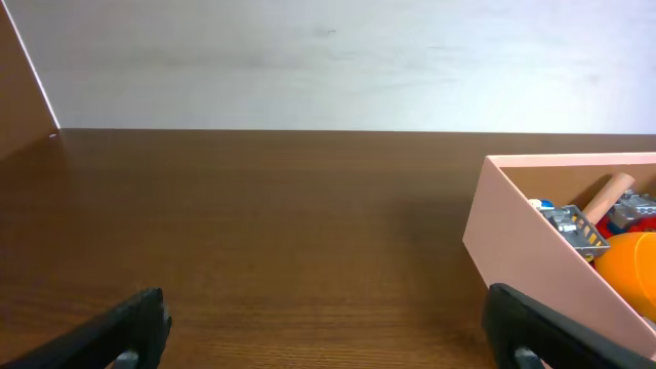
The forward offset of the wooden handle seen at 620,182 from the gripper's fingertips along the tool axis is 20.1cm.
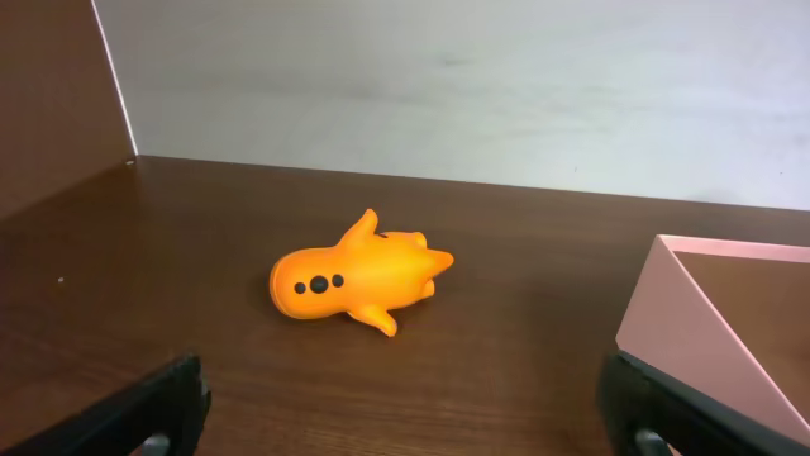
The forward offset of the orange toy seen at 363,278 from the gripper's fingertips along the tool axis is 20.2cm.
